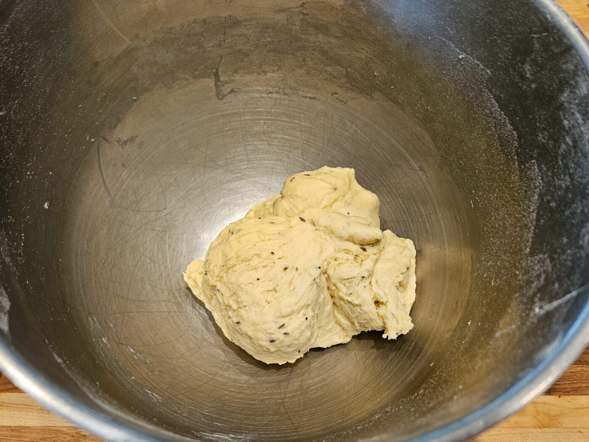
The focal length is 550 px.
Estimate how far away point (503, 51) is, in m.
0.325
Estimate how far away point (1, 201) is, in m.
0.299
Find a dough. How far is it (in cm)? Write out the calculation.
Position in the image: (307, 270)
Edges: (198, 297), (412, 244)
Apparent span = √((412 - 198)² + (297 - 244)²) = 220 px
Actual span ≈ 13.0 cm
Depth = focal length × actual span / apparent span = 550 × 13.0 / 220 = 32.5 cm
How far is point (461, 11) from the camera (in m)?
0.332
